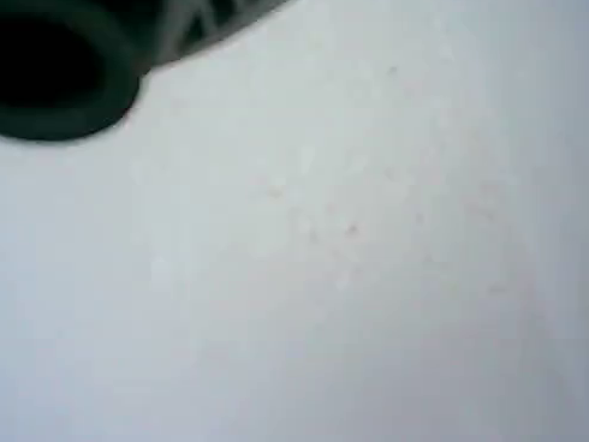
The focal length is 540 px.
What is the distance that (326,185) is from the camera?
28.5cm

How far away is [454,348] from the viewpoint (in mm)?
281

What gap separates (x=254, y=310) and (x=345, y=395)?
65 mm

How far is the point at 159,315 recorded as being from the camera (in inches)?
11.27

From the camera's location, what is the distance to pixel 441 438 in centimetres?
28.1

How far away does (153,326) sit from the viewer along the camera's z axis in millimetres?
286

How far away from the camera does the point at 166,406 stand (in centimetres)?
28.5

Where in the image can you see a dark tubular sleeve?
(22, 61)

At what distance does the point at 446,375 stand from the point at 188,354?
135 mm

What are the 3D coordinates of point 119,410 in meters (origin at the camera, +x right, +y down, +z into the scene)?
(-0.092, 0.099, 0.286)

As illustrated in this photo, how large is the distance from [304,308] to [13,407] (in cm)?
16.2

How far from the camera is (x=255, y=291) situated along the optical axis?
286 mm

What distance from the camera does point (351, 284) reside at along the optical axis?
0.284 m

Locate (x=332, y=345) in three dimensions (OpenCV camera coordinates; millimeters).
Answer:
(20, 65, 283)

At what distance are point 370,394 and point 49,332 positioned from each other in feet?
0.564
